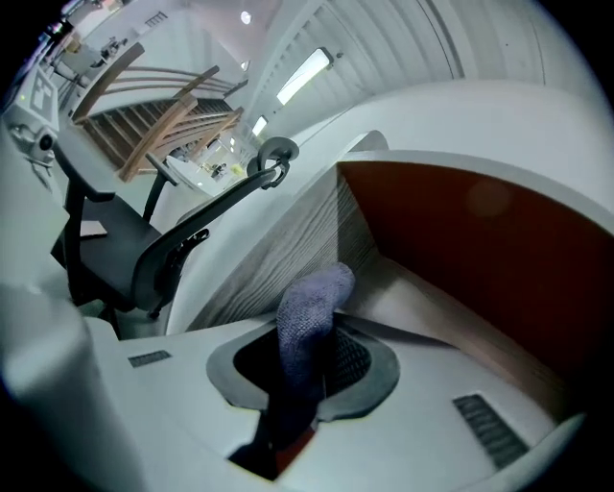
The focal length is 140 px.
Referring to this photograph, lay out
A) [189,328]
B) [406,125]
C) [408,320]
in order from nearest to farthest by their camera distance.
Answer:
[189,328] → [408,320] → [406,125]

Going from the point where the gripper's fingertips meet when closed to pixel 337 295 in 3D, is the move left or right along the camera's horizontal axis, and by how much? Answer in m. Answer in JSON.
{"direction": "right", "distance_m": 0.026}

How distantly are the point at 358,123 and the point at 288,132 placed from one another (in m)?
2.653

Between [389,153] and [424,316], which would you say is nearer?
[389,153]

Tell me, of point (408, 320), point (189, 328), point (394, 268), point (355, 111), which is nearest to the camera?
point (189, 328)

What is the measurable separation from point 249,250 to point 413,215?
109 mm

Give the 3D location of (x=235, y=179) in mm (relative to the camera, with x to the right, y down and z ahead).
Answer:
(-844, -741, 1521)

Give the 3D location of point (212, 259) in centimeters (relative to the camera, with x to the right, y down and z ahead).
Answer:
(-44.7, 8.2, 60.8)

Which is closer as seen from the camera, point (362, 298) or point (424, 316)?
point (424, 316)

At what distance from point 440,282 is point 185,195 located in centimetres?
108.1

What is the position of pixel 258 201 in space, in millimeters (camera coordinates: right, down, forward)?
(-244, -205, 687)

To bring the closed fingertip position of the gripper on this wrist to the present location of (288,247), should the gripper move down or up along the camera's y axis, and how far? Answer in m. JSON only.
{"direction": "up", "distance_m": 0.049}

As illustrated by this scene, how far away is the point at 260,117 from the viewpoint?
2.470 metres

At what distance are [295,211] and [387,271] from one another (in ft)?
0.438

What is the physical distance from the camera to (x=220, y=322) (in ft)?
0.330

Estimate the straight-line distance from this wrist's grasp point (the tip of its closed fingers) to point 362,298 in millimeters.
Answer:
91

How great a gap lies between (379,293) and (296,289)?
112 mm

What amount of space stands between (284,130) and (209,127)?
1697mm

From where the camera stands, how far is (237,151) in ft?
14.837

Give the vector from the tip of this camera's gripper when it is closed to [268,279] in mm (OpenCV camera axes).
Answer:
(-23, -25, 1)

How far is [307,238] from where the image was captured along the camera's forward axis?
111 mm

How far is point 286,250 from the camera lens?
0.106m

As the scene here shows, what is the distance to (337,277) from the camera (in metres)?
0.097

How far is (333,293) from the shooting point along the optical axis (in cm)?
8.5

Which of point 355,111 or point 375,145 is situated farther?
point 355,111

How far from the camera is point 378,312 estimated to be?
0.140 metres

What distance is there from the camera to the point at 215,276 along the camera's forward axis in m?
0.472
